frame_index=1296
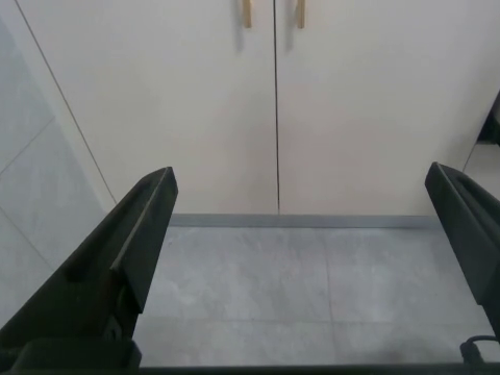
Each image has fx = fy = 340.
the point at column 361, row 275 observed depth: 84.1 cm
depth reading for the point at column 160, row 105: 65.8 cm
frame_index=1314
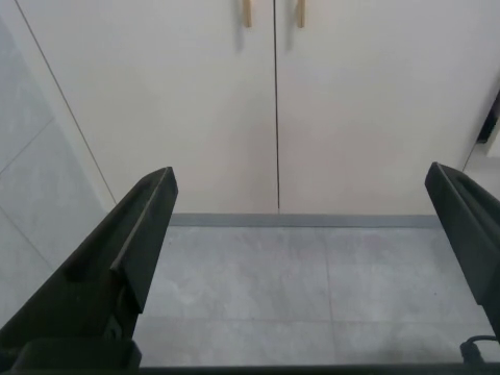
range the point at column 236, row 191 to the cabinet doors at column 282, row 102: 25.9 cm
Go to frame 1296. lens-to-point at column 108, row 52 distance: 59.3 cm
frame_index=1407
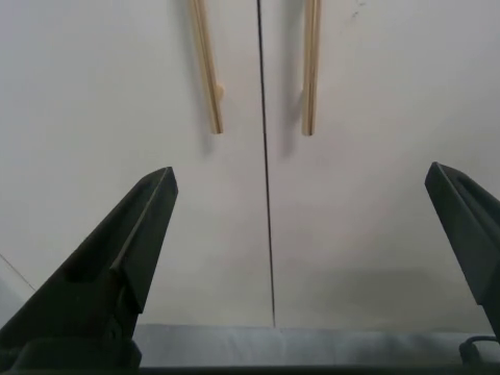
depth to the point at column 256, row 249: 43.0 cm
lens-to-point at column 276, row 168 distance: 33.0 cm
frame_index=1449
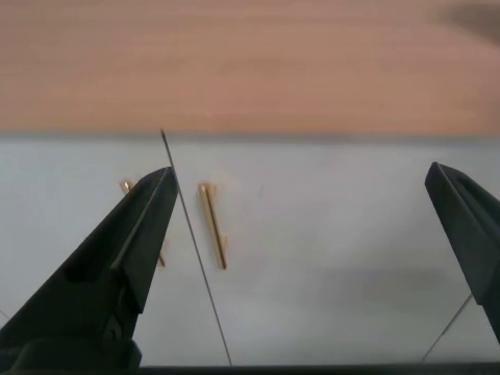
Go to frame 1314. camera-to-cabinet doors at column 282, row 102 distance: 63.6 cm
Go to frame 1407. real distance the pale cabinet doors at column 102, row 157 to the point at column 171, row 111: 9.2 cm
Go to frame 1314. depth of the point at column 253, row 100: 63.7 cm
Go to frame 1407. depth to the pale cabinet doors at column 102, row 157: 33.5 cm
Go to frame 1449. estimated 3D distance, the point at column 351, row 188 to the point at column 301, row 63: 14.5 cm
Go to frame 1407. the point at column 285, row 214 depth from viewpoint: 37.9 cm
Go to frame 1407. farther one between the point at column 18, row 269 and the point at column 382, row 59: the point at column 18, row 269
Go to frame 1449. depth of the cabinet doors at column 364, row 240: 40.6 cm
